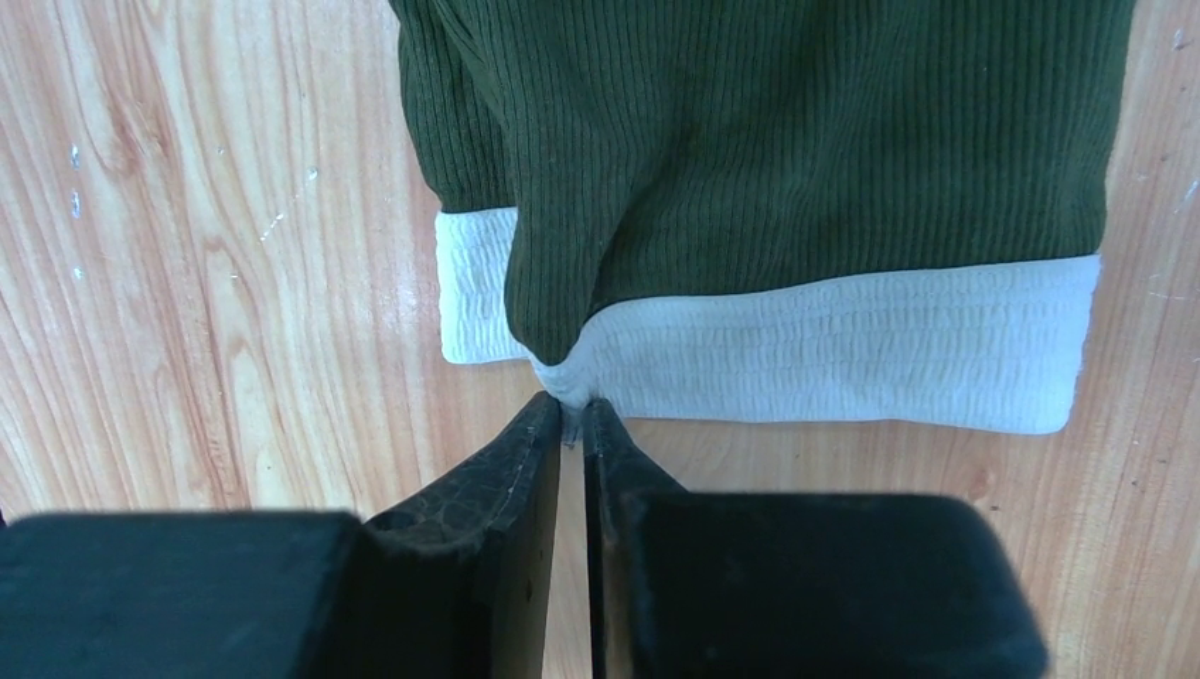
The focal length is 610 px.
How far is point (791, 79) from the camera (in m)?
0.120
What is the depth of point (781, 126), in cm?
12.3
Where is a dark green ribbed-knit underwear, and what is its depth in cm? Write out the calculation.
Pixel: (769, 225)
Edge pixels: (439, 216), (1104, 216)
Size in the image = 1104 − 439 = 665 px
Real size ≈ 14.1 cm
Depth = focal length × real size ÷ size in the image = 610 × 14.1 ÷ 665 = 12.9 cm
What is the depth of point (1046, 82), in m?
0.114
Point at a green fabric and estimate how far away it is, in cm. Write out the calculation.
Pixel: (730, 147)
Edge pixels: (428, 181), (1103, 181)
Size in the image = 1103 − 428 = 675 px
Real size ≈ 14.0 cm
Depth = focal length × real size ÷ size in the image = 610 × 14.0 ÷ 675 = 12.7 cm
